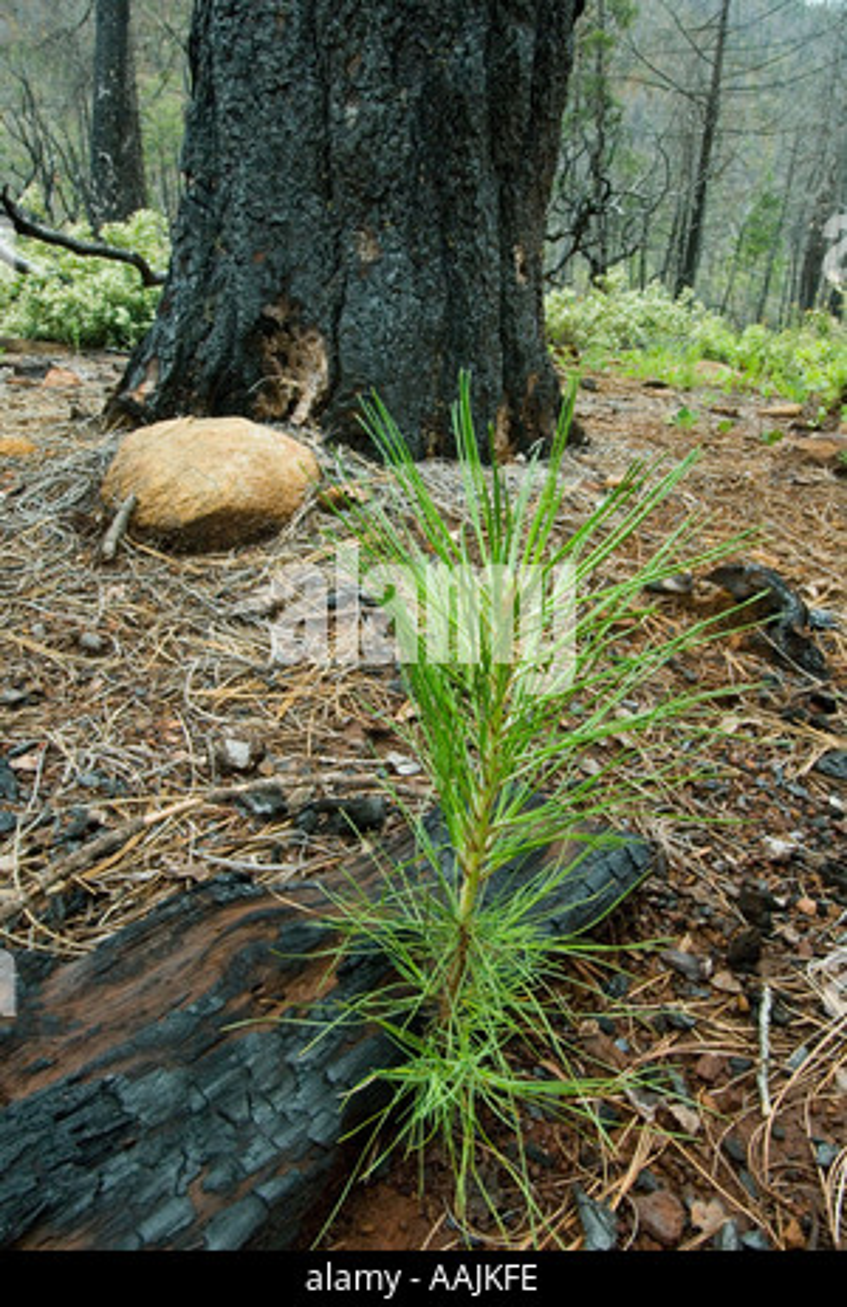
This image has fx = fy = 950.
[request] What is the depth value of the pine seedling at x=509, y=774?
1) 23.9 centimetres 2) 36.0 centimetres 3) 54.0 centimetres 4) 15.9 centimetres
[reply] 3)
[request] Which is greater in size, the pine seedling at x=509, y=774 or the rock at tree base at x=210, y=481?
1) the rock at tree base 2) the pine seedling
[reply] 2)
